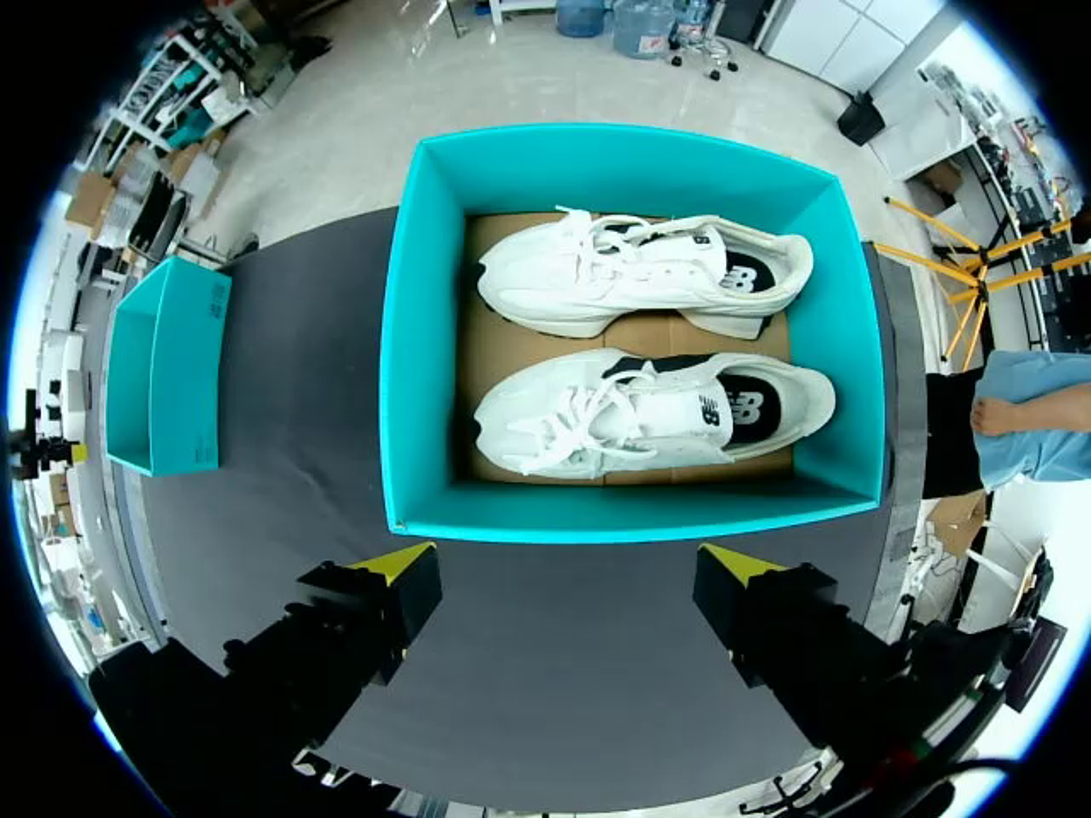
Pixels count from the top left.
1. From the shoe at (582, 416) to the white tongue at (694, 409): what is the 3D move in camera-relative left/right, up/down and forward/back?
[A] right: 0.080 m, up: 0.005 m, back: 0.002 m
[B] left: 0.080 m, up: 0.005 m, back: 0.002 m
A
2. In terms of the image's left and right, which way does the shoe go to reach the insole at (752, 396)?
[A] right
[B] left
A
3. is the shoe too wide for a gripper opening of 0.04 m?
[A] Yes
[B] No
A
